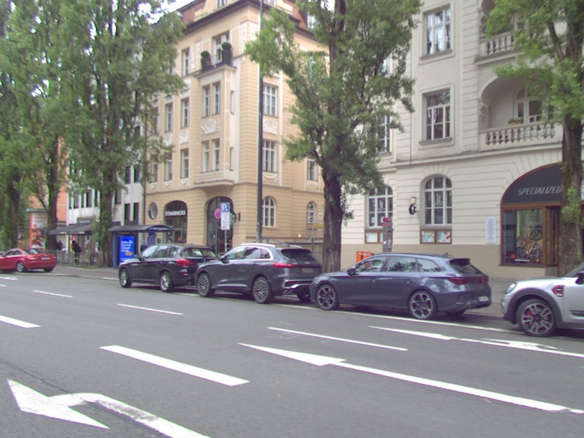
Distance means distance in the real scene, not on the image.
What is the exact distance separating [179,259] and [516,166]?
14.0 m

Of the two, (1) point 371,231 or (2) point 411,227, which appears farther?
(1) point 371,231

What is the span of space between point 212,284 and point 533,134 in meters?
14.2

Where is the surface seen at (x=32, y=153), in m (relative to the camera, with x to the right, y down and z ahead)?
(-18.22, -4.51, 39.46)

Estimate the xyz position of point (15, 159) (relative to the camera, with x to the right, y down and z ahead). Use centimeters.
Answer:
(-1936, -405, 3945)

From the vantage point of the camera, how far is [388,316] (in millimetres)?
11678

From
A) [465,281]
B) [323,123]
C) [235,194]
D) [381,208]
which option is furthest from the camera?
[235,194]

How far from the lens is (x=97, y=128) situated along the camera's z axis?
35859 mm

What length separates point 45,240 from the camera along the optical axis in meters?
41.3

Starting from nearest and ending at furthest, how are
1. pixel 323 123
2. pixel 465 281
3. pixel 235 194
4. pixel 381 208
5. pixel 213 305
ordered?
pixel 465 281
pixel 213 305
pixel 323 123
pixel 381 208
pixel 235 194

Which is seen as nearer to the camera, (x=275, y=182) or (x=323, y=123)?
(x=323, y=123)

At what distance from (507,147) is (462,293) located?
1297 cm

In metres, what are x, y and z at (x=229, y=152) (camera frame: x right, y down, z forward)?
(-4.30, -4.52, 37.91)

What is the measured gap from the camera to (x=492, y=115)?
23743mm

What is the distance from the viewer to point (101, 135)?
107 feet

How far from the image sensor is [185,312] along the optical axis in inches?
489

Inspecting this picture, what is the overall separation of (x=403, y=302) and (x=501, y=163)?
1298cm

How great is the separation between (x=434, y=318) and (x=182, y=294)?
30.7 ft

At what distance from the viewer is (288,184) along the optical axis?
3952 cm

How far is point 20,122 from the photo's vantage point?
40.8 m

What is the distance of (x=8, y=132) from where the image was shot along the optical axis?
149ft

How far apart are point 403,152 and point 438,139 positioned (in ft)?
6.66
